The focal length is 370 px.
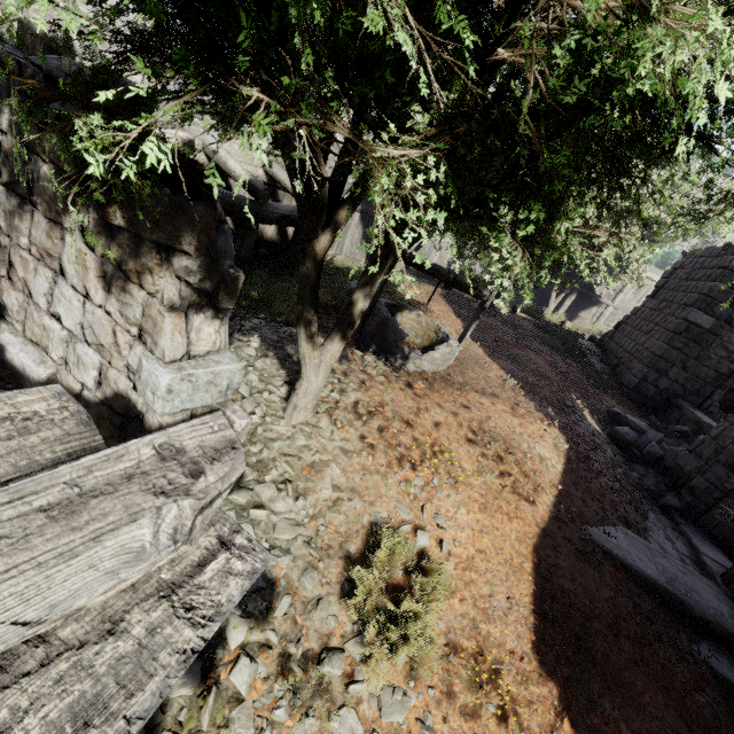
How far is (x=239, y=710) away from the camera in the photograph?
2.52 metres

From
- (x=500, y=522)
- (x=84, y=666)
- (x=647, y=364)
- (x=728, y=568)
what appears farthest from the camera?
(x=647, y=364)

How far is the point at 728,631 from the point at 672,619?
92cm

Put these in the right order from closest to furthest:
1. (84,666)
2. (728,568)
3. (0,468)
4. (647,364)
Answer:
(84,666)
(0,468)
(728,568)
(647,364)

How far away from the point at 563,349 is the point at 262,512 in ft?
39.3

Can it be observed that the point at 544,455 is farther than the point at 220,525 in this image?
Yes

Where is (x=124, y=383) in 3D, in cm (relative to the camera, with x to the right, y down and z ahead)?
(-207, 14, 313)

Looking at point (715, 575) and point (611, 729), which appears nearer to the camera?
point (611, 729)

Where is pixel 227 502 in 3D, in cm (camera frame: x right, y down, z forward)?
(-134, 130, 352)

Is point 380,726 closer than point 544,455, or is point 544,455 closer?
point 380,726

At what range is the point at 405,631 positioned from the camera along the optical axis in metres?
3.04

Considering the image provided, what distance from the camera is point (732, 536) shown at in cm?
662

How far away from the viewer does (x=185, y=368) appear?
2.93 m

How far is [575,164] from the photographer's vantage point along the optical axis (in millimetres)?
2480

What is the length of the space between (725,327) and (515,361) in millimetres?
6627

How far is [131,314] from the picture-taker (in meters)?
2.88

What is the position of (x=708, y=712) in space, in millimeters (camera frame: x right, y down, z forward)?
(3546, 3594, 3814)

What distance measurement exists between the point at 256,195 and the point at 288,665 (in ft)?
32.0

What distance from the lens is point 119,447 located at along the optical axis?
1.44 meters

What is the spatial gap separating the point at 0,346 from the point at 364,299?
352cm

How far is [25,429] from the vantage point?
5.43 feet

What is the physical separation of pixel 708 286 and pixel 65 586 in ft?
49.1

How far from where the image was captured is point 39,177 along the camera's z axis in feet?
9.53
